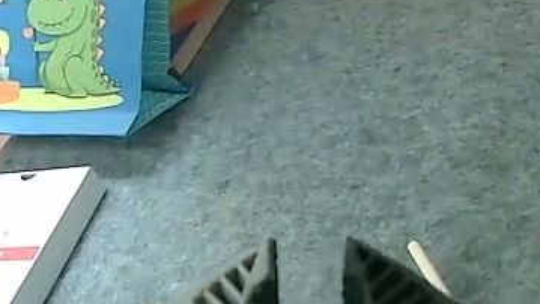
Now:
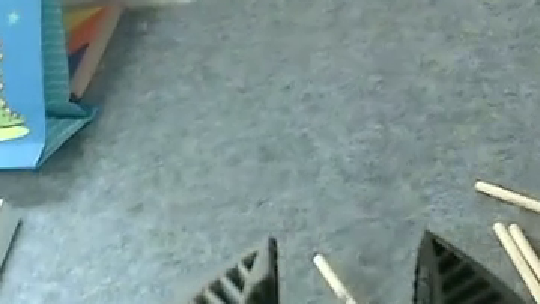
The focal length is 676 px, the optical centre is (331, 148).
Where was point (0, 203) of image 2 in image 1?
[87, 171]
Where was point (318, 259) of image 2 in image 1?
[414, 251]
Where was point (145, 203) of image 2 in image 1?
[231, 182]
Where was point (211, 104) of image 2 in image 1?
[312, 85]
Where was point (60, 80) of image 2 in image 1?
[161, 51]
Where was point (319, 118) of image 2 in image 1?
[428, 101]
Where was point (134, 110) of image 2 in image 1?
[233, 89]
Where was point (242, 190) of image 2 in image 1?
[336, 173]
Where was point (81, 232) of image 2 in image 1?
[165, 206]
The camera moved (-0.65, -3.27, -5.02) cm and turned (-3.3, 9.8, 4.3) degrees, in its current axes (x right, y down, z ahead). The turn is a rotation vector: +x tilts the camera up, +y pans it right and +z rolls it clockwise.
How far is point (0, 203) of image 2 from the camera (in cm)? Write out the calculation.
In image 1: (87, 171)
Lens distortion: small
Without the rotation = (87, 171) rotated by (3.3, -9.8, -4.3) degrees = (-52, 157)
Parallax in x = -52 − 0 = -52 px
Pixels from centre = -52 − 331 = -383 px
Depth = (focal length × move right − pixels from centre × move ahead) ÷ parallax = (676 × (-0.65) − (-383) × (-5.02)) ÷ (-52) = (-439.4 − 1922.66) ÷ (-52) = -2362.06 ÷ (-52) = 45.4 cm
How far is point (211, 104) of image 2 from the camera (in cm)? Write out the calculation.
In image 1: (312, 85)
Lens distortion: small
Without the rotation = (312, 85) rotated by (3.3, -9.8, -4.3) degrees = (188, 50)
Parallax in y = 50 − 104 = -54 px
Pixels from centre = 50 − 148 = -98 px
Depth = (focal length × move down − pixels from centre × move ahead) ÷ parallax = (676 × (-3.27) − (-98) × (-5.02)) ÷ (-54) = (-2210.52 − 491.96) ÷ (-54) = -2702.48 ÷ (-54) = 50.0 cm
